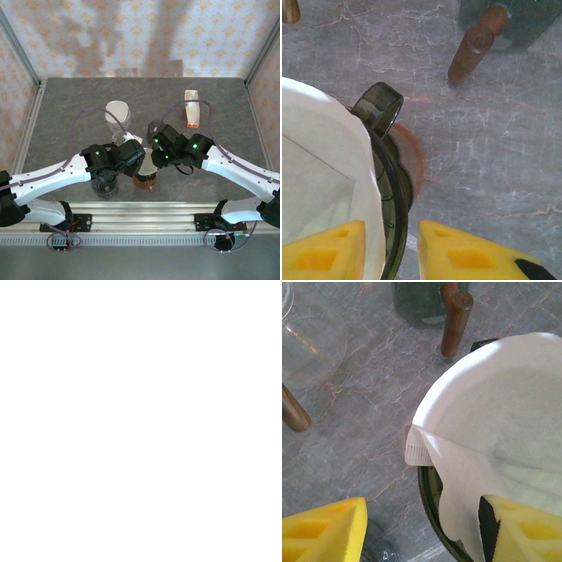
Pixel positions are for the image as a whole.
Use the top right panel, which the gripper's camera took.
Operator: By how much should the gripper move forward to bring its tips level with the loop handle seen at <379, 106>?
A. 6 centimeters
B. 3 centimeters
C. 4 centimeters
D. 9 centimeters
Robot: C.
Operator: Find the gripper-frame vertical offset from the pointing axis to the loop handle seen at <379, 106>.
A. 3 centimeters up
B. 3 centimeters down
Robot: A.
